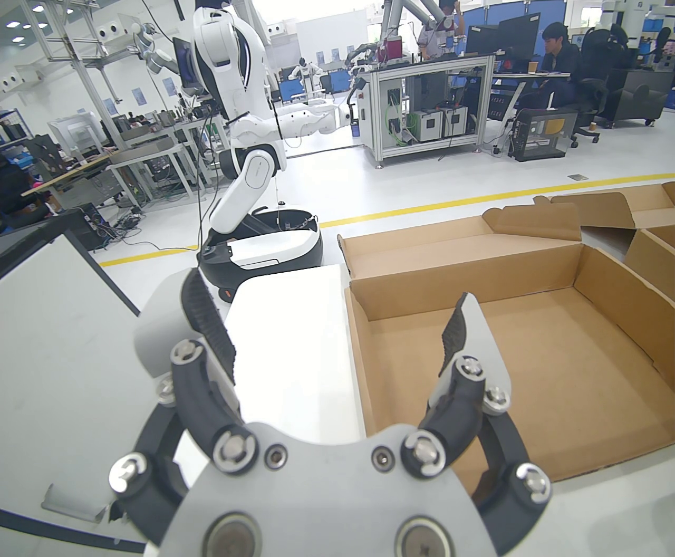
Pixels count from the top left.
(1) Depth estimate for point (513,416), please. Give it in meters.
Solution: 0.23 m.
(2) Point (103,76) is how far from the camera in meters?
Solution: 2.86 m.
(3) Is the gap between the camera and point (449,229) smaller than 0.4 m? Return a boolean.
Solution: False
